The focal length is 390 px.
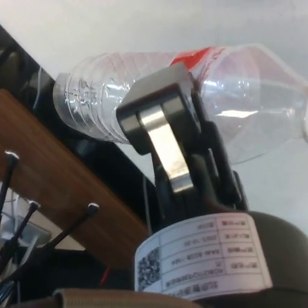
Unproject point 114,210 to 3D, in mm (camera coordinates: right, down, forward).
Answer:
(-112, 157, 1083)

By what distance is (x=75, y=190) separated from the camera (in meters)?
1.067

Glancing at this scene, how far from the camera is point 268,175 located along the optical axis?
66.8 centimetres

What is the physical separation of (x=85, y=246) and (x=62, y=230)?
4.26 inches

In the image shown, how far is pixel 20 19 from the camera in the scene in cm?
58.3

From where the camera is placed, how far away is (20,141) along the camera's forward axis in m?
0.957

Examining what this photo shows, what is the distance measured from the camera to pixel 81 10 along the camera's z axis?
531 millimetres

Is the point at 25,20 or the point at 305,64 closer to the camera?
the point at 305,64

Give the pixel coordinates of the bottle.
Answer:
[105,87]

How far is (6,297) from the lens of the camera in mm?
914

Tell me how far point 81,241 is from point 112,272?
8.38 inches

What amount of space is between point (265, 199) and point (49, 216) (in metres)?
0.815

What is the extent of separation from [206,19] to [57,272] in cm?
132.7

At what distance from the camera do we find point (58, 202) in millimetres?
1176

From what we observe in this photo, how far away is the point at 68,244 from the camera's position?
152.2 centimetres

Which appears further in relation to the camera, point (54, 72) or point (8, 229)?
point (8, 229)

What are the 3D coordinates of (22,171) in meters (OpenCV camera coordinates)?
(-0.371, 0.050, 1.089)

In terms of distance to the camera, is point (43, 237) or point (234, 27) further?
point (43, 237)
